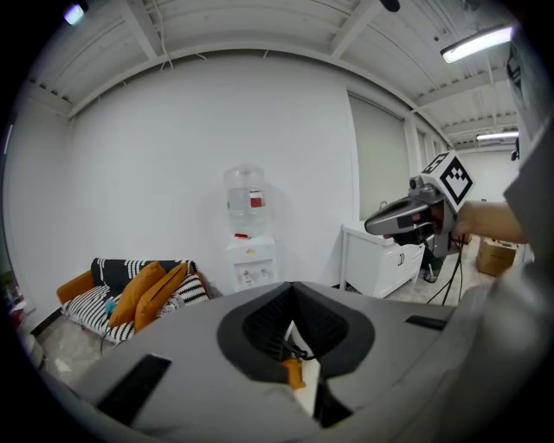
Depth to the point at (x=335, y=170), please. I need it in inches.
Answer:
45.2 in
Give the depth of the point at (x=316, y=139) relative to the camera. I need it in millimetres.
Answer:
1065 mm
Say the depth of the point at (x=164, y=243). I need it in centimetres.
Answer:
87.7 cm
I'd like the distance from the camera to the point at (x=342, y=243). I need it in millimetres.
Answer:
1259 mm
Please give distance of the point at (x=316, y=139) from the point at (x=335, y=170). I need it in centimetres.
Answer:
33.9 cm
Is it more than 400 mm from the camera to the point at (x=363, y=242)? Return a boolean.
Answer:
true
